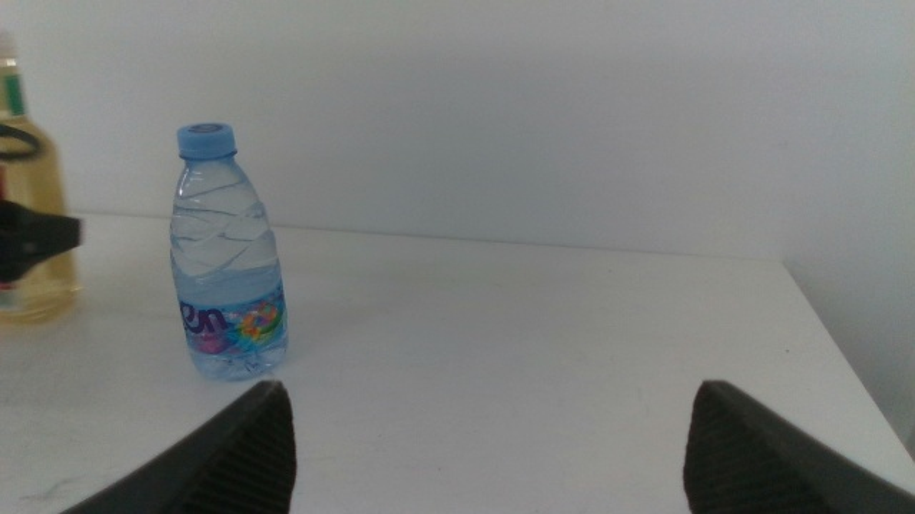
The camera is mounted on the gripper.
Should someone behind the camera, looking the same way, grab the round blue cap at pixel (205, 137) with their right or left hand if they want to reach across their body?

right

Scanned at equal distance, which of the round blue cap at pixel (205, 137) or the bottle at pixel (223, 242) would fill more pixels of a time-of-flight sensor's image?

the bottle

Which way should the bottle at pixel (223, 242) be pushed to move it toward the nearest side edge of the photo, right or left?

left

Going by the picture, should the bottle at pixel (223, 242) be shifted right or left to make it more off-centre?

left

